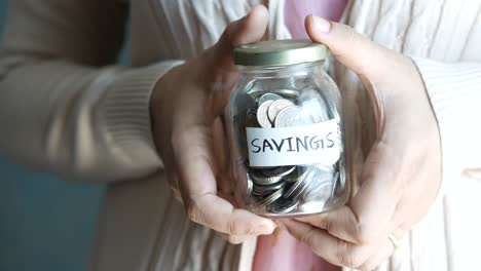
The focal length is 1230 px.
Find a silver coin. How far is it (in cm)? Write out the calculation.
Pixel: (290, 117)
Endpoints: (275, 119), (307, 120)
Size in pixels = sqrt((307 - 275)^2 + (120 - 119)^2) = 32 px
Actual size ≈ 2.2 cm
Distance = focal length * actual size / size in pixels = 1230 * 2.2 / 32 = 84.6 cm
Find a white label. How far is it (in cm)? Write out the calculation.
Pixel: (294, 145)
Endpoints: (249, 148), (339, 142)
Size in pixels = sqrt((339 - 249)^2 + (148 - 142)^2) = 90 px
Actual size ≈ 6.3 cm
Distance = focal length * actual size / size in pixels = 1230 * 6.3 / 90 = 86.1 cm
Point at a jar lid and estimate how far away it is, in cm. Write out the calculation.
Pixel: (280, 52)
Endpoints: (233, 55), (328, 50)
Size in pixels = sqrt((328 - 233)^2 + (55 - 50)^2) = 95 px
Actual size ≈ 6.6 cm
Distance = focal length * actual size / size in pixels = 1230 * 6.6 / 95 = 85.5 cm
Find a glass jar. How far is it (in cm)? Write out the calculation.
Pixel: (286, 130)
Endpoints: (278, 40), (294, 215)
Size in pixels = sqrt((294 - 278)^2 + (215 - 40)^2) = 176 px
Actual size ≈ 12.4 cm
Distance = focal length * actual size / size in pixels = 1230 * 12.4 / 176 = 86.7 cm
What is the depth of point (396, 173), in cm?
90.0
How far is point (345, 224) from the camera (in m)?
0.892
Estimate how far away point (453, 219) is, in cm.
99.3
